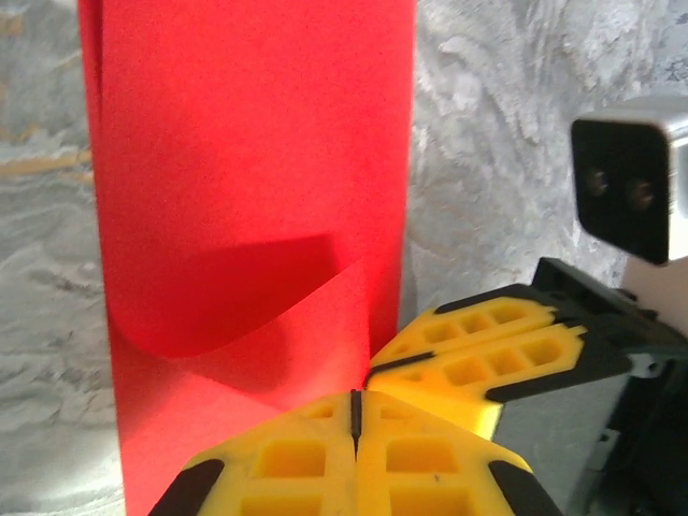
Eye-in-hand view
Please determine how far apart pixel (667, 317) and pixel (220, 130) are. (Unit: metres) ~0.150 m.
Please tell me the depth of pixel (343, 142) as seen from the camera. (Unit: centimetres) ~12.1 cm.
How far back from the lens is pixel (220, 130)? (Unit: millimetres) ~92 mm.
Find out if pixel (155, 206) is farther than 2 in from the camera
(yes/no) Yes.
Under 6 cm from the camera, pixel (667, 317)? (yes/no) No.
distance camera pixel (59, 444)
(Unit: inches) ~3.1 in.
